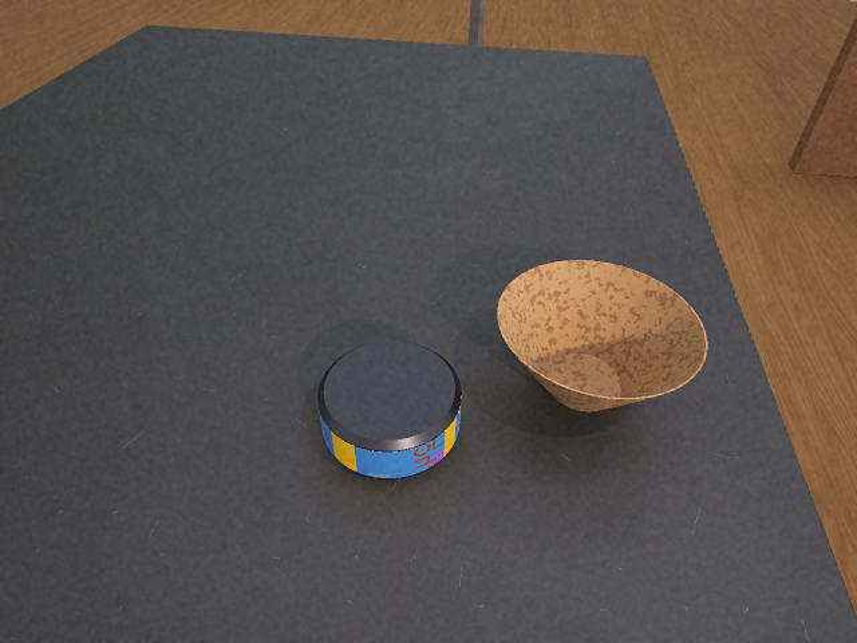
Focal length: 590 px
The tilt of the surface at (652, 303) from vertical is 33°.
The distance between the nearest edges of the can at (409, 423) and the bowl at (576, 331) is 3.6 centimetres.
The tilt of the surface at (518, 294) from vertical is 33°.
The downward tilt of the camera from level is 42°.
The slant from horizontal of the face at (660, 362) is 56°.
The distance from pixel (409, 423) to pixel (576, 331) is 15.0 centimetres.
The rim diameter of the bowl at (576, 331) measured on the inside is 12.2 centimetres.
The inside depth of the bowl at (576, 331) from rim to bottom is 5.3 centimetres.
